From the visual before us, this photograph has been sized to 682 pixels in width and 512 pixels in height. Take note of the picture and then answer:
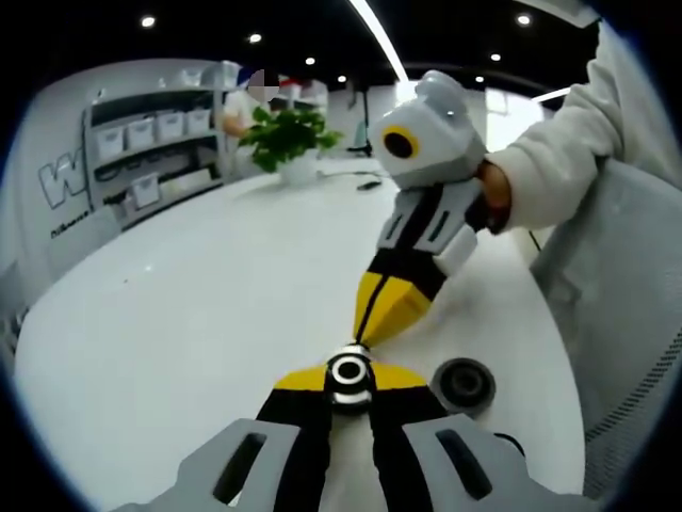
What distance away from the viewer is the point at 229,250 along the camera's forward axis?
32.4 cm

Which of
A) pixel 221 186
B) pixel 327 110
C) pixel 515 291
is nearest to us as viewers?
pixel 515 291

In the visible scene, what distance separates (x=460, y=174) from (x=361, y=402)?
0.156 metres

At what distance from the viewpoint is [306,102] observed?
312.1 cm

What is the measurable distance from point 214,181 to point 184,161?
52.1 cm

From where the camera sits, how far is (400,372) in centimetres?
9.5

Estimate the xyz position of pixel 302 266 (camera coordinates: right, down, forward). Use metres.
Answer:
(-0.053, 0.005, 0.268)

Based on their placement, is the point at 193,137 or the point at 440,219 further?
the point at 193,137

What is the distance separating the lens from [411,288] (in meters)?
0.125

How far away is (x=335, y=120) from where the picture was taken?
4025mm

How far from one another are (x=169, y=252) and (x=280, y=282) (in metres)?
0.288

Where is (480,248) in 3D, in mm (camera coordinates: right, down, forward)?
(193, -20, 286)

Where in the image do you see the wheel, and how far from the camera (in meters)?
(351, 371), 0.115 meters

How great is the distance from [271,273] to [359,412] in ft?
0.619

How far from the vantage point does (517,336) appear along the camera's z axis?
0.476ft

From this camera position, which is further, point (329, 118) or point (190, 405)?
point (329, 118)

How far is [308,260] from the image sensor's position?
0.916 ft

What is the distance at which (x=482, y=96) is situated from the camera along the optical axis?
319.7 centimetres
